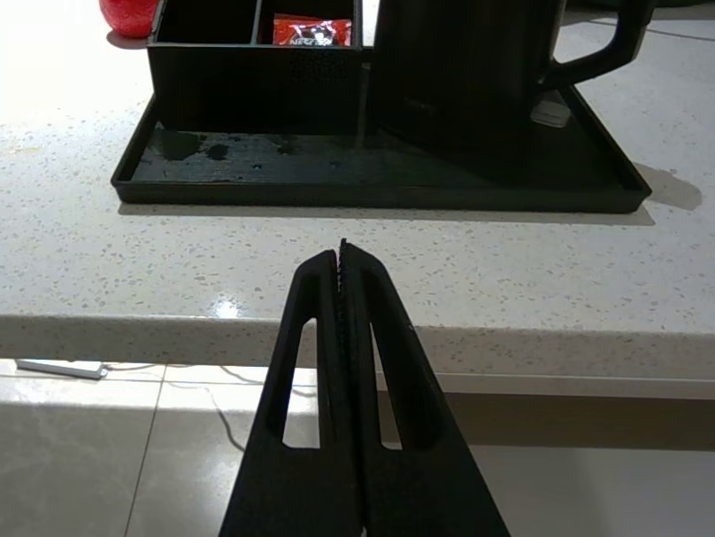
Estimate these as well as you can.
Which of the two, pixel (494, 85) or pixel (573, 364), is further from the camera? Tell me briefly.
Pixel (494, 85) is more distant.
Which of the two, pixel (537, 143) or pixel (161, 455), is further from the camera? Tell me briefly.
Pixel (161, 455) is more distant.
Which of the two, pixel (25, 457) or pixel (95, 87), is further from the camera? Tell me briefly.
Pixel (25, 457) is more distant.
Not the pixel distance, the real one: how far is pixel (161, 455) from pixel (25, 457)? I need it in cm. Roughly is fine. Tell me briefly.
26 cm or so.
